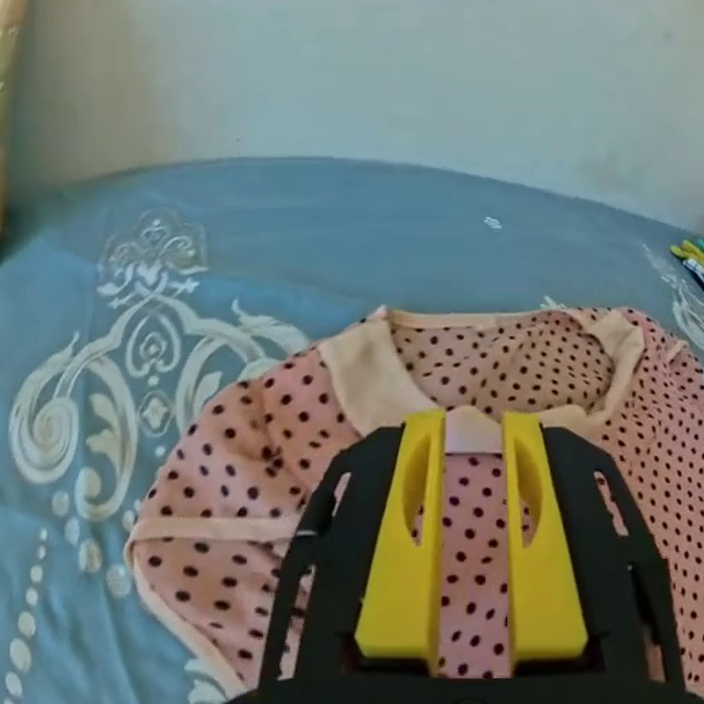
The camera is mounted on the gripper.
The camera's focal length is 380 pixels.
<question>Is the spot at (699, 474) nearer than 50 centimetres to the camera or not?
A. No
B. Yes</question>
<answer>B</answer>
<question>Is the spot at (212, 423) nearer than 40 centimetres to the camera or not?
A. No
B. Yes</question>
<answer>B</answer>
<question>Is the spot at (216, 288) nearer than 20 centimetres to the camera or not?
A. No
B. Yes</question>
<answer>A</answer>
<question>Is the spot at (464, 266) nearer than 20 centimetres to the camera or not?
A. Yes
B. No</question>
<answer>B</answer>
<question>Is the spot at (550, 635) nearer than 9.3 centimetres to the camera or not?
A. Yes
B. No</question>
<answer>A</answer>
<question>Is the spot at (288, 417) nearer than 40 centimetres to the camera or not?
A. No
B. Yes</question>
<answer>B</answer>
